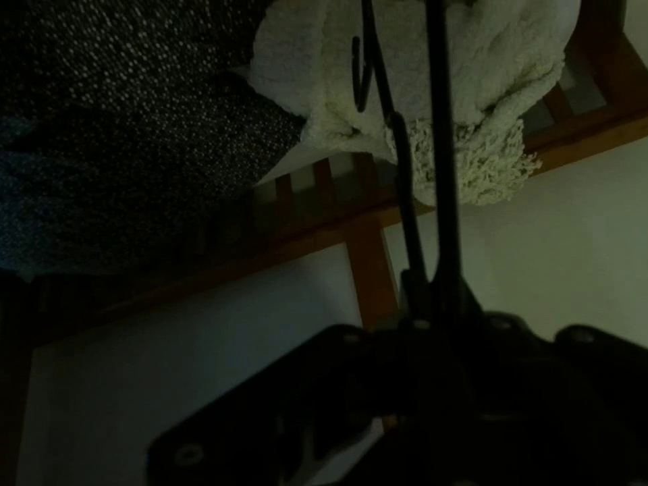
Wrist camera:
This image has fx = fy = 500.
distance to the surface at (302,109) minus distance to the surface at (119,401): -43.9 cm.
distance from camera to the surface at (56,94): 61.7 cm.
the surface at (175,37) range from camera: 62.2 cm.
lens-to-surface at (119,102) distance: 64.9 cm.
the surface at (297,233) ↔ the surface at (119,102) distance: 46.8 cm.
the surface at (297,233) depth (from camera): 103.6 cm.
